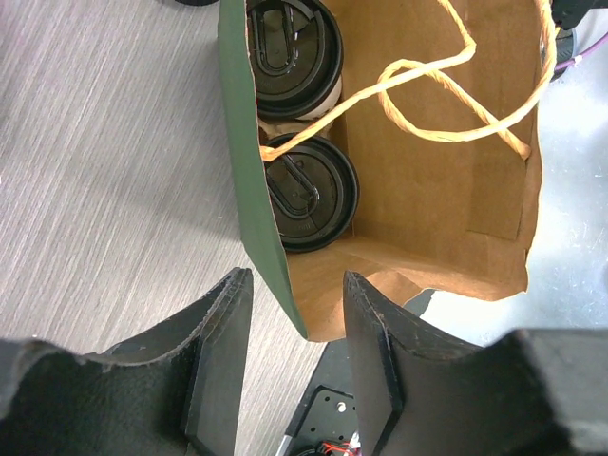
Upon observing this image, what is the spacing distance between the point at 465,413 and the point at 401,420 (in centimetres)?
2.3

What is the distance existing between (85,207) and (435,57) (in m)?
0.328

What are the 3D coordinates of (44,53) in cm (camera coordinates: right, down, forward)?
(-23.4, -15.9, 33.2)

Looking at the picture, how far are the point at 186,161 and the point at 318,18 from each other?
0.195m

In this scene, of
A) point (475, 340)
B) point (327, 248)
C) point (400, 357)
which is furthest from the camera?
point (475, 340)

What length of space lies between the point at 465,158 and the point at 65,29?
1.182 ft

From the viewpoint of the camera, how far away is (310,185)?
0.870 ft

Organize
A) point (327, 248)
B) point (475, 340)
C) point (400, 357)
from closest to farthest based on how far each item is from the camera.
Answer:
point (400, 357) < point (327, 248) < point (475, 340)

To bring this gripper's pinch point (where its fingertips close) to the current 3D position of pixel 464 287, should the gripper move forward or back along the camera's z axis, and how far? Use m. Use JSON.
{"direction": "forward", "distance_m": 0.026}

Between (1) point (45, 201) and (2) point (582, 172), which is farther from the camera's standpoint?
(2) point (582, 172)

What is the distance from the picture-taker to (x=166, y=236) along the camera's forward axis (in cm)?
37.8

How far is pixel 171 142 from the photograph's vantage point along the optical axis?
14.55 inches

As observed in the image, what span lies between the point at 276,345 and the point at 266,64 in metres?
0.297

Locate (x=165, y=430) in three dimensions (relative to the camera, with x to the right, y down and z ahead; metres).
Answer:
(-0.023, 0.034, 0.062)

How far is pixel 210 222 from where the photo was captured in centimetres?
38.9

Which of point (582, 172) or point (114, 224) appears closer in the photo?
point (114, 224)

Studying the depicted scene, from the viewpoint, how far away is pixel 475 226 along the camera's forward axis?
0.209 meters

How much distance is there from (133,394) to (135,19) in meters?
0.396

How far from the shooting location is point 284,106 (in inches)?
10.66

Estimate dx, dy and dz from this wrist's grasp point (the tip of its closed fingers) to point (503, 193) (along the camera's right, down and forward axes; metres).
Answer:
(0.104, -0.037, 0.039)

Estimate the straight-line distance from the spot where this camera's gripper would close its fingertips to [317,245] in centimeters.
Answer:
12.9

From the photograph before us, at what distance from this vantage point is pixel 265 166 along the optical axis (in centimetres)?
26.8

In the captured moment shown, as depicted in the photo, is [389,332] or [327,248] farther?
[327,248]

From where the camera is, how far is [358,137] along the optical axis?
0.348 meters

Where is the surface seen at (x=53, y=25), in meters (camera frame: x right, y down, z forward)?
(-0.226, -0.184, 0.331)

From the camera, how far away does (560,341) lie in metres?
0.034

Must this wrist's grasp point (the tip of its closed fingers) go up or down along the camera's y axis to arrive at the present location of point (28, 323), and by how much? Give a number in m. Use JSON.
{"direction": "down", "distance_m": 0.071}
